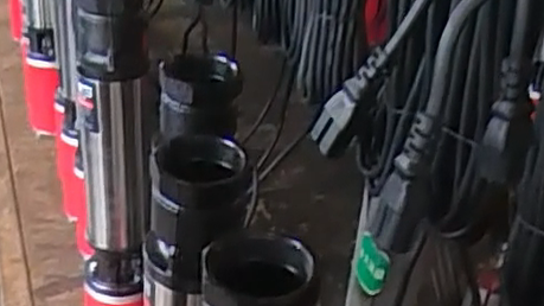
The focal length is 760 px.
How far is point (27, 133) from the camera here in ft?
4.131

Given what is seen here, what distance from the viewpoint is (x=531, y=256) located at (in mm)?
467

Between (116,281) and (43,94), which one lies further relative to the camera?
(43,94)

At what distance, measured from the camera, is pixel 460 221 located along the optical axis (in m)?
0.552

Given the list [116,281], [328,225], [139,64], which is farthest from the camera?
[328,225]

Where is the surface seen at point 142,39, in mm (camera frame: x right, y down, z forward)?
(-113, -99, 673)

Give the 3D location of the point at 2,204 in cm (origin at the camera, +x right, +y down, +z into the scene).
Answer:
(-40.0, 7.7, 114.3)

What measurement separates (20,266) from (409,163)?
30.63 inches

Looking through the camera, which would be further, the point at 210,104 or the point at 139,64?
the point at 139,64

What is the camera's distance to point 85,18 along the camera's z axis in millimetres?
639

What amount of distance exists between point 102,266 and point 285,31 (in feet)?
1.077

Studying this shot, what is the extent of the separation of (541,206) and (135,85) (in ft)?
1.207

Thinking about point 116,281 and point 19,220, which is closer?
point 116,281

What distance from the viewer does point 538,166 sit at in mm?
436

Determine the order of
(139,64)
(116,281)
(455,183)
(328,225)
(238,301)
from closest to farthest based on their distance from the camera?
1. (238,301)
2. (455,183)
3. (139,64)
4. (116,281)
5. (328,225)

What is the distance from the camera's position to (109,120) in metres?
0.676

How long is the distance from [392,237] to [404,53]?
21.2 centimetres

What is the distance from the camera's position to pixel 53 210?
1.086 metres

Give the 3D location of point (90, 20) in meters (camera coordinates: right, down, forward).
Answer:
(-0.151, -0.110, 0.639)

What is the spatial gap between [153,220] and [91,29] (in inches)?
9.74

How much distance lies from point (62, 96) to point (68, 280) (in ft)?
0.821

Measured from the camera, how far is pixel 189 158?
1.501 ft

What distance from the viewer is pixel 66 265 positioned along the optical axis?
3.274ft
